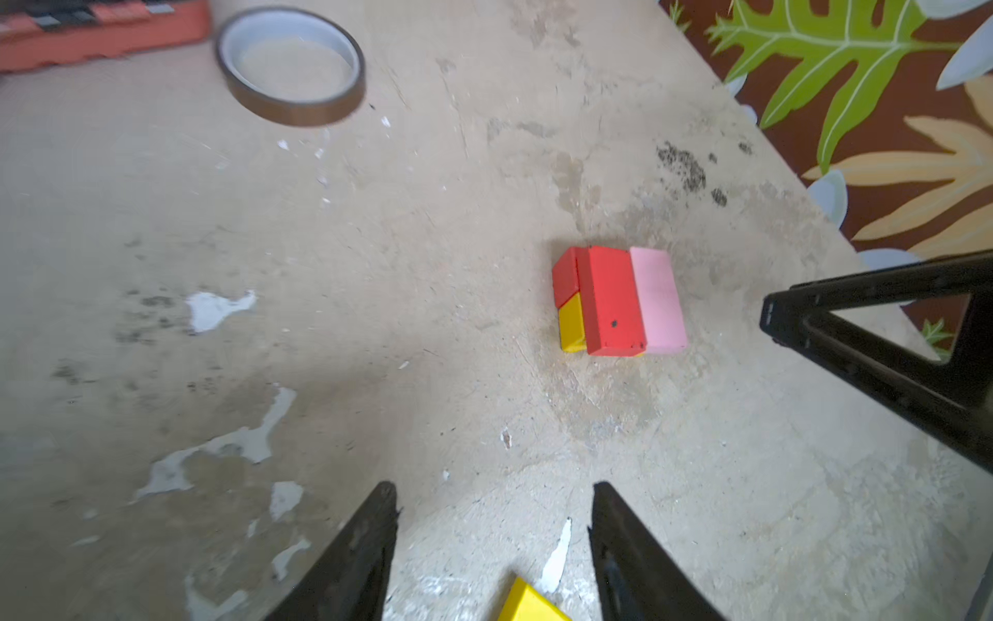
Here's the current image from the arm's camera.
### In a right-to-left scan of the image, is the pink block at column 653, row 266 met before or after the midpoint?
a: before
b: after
a

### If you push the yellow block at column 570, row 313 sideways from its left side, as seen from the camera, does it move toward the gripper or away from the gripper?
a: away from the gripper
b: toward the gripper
a

